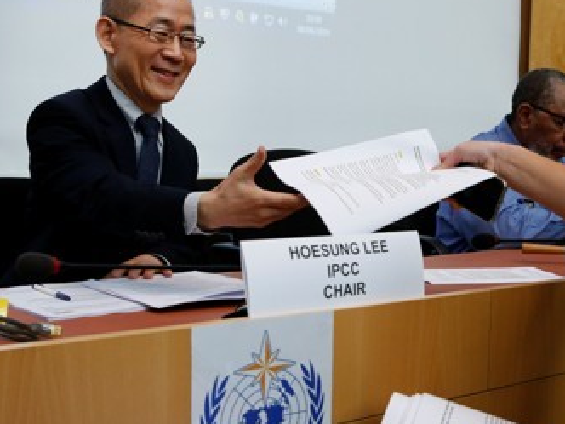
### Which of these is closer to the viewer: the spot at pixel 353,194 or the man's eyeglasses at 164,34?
The spot at pixel 353,194 is the nearer one.

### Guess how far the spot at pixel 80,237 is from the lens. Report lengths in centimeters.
The depth is 227.2cm.

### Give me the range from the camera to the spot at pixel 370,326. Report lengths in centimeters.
Looks like 153.5cm.

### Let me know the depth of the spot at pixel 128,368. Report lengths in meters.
Approximately 1.345m.

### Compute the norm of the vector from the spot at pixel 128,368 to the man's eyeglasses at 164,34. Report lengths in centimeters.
They're about 105.6cm apart.

